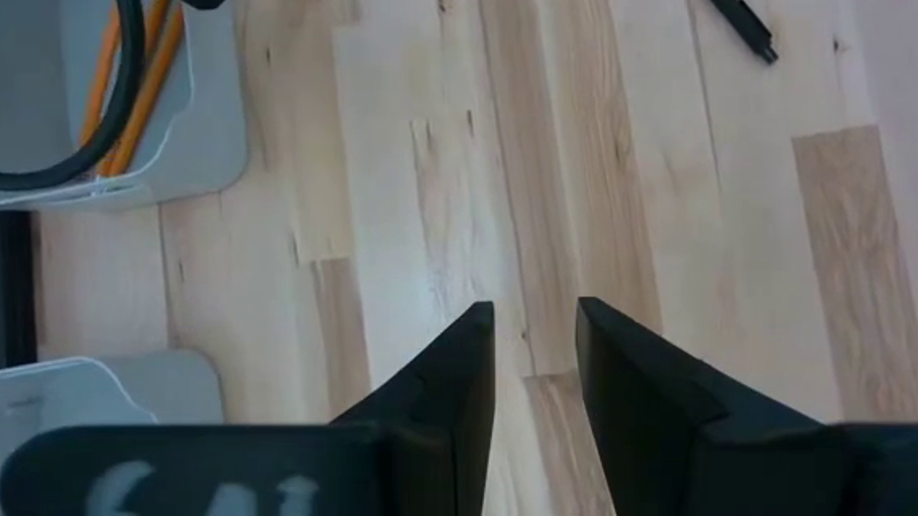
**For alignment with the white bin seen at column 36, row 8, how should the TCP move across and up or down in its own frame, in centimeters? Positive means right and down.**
(-30.6, -7.7)

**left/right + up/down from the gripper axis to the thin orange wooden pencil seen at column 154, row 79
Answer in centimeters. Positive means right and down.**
(-22.9, -3.3)

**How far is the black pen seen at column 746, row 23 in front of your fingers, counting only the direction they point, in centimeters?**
22.4

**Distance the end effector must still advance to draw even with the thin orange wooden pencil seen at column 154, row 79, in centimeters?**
25.9

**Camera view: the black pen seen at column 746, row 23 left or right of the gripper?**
right

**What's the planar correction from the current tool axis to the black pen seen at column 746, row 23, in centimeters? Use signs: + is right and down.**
(13.9, -6.6)

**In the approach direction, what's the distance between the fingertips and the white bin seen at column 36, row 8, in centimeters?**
27.2

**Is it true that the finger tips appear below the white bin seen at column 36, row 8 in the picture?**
yes

